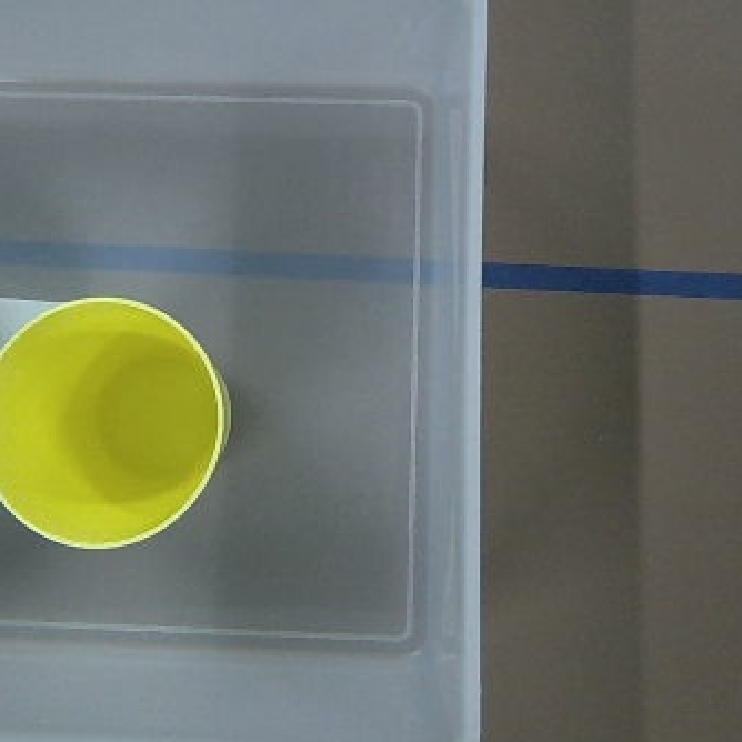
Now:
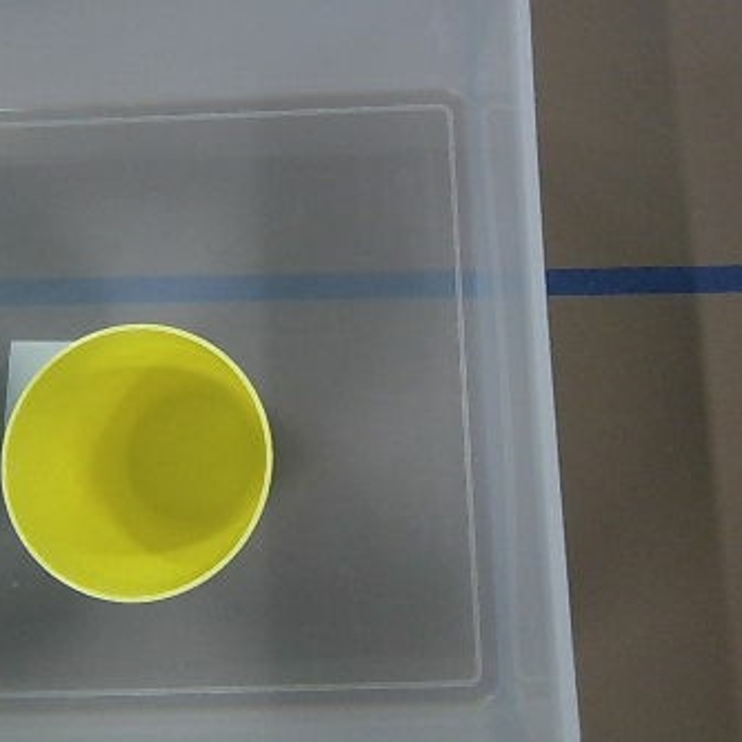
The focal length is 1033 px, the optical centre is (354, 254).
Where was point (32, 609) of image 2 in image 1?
[1, 546]
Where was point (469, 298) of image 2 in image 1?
[425, 286]
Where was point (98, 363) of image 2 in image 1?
[72, 327]
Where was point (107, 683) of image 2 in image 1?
[67, 617]
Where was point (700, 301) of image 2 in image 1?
[641, 302]
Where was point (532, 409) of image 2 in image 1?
[461, 398]
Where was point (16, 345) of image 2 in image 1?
[0, 302]
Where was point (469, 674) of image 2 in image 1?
[399, 630]
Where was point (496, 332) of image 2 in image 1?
[442, 321]
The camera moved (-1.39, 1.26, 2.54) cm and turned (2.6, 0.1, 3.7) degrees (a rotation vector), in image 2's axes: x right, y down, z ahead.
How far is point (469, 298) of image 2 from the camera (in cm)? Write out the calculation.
Match in image 1: (425, 286)
Lens distortion: small
Without the rotation = (425, 286) rotated by (-2.6, -0.1, -3.7) degrees = (427, 328)
Disparity in x = 427 − 469 = -42 px
Pixels from centre = 427 − 354 = 73 px
Depth = (focal length × move right − pixels from centre × move ahead) / disparity = (1033 × (-1.39) − 73 × 2.54) / (-42) = (-1435.87 − 185.42) / (-42) = -1621.29 / (-42) = 38.6 cm
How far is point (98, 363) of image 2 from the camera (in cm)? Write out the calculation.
Match in image 1: (72, 327)
Lens distortion: small
Without the rotation = (72, 327) rotated by (-2.6, -0.1, -3.7) degrees = (76, 393)
Disparity in y = 393 − 363 = 30 px
Pixels from centre = 393 − 254 = 139 px
Depth = (focal length × move down − pixels from centre × move ahead) / disparity = (1033 × 1.26 − 139 × 2.54) / 30 = (1301.58 − 353.06) / 30 = 948.52 / 30 = 31.6 cm
